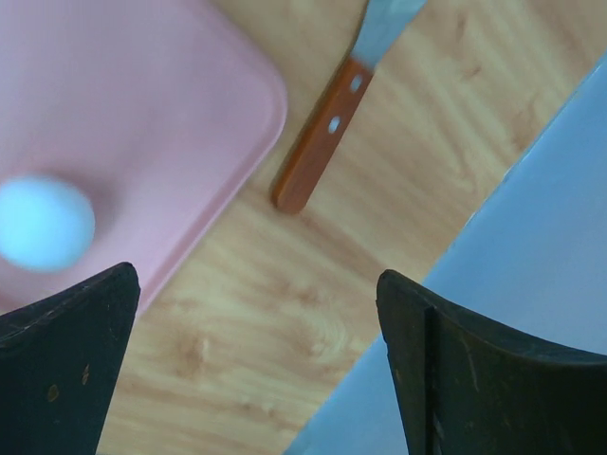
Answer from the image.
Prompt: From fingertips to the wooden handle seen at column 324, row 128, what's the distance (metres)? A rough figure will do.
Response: 0.16

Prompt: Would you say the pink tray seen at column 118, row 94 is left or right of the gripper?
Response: left

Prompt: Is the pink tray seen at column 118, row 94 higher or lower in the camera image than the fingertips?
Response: higher

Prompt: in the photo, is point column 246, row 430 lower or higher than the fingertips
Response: lower

